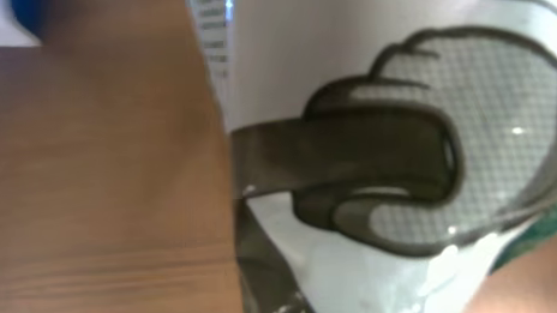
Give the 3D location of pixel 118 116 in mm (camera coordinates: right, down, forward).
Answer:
(-172, -43, 440)

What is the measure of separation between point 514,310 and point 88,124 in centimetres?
48.4

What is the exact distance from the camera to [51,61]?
0.456 meters

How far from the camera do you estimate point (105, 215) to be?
432mm

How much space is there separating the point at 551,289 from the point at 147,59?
485 millimetres

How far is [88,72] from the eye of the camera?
449 millimetres

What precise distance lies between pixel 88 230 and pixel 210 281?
142 mm

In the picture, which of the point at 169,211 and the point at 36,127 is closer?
the point at 169,211

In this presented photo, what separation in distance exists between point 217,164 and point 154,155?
7.0 centimetres

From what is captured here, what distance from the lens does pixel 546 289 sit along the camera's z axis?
364mm

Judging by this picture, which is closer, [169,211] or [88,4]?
[169,211]

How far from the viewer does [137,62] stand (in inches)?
17.41

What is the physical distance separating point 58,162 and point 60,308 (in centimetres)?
15.3

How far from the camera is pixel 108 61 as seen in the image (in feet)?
1.466

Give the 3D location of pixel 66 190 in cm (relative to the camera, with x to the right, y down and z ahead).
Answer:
(-22.5, 3.6, 44.1)

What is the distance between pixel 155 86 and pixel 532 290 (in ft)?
1.457

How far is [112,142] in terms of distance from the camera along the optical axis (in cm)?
43.8

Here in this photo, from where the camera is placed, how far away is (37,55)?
45.9cm

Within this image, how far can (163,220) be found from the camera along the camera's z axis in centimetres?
42.3

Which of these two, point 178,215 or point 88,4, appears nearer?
point 178,215

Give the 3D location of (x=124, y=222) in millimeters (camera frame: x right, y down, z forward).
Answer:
(-161, 69, 429)
